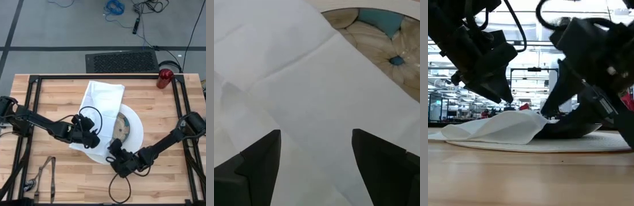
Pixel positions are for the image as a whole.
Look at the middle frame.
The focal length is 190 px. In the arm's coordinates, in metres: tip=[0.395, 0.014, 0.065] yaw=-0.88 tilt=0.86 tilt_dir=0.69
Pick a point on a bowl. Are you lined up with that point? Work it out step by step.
Bowl: at (401, 52)
Where the gripper would land if lowered straight down: (312, 159)
Gap right in the image: about 0.107 m
Gap up in the image: about 0.119 m
Image right, in the arm's axes = (cos(yaw), sin(yaw)) = (cos(-0.88), sin(-0.88)) = (0.637, -0.771)
Image up, in the arm's axes = (-sin(yaw), cos(yaw)) = (0.771, 0.637)
Move = gap right * image right + gap up * image up = 0.107 * (0.637, -0.771) + 0.119 * (0.771, 0.637) = (0.160, -0.007) m
Target = tip + move = (0.395, 0.014) + (0.160, -0.007) = (0.555, 0.007) m
Length of the move = sqrt(0.160^2 + (-0.007)^2) = 0.160 m
Lined up (within 0.02 m)? 0.160 >= 0.02, so no
